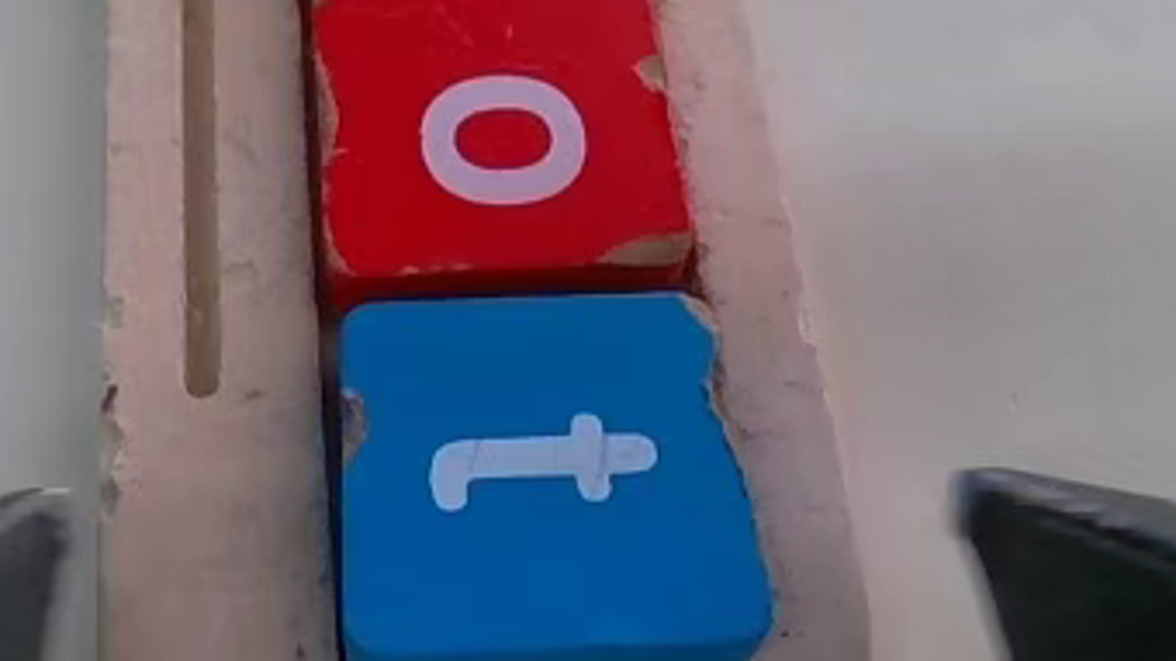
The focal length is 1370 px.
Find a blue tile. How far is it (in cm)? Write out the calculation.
Pixel: (544, 503)
Edges: (339, 501), (744, 490)
Span in the image = √((744 − 339)² + (501 − 490)²) = 405 px
Actual span ≈ 3.0 cm
Distance = focal length × actual span ÷ span in the image = 1370 × 3.0 ÷ 405 = 10.1 cm
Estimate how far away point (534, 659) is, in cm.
9.8
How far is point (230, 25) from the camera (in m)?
0.127
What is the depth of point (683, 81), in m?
0.124
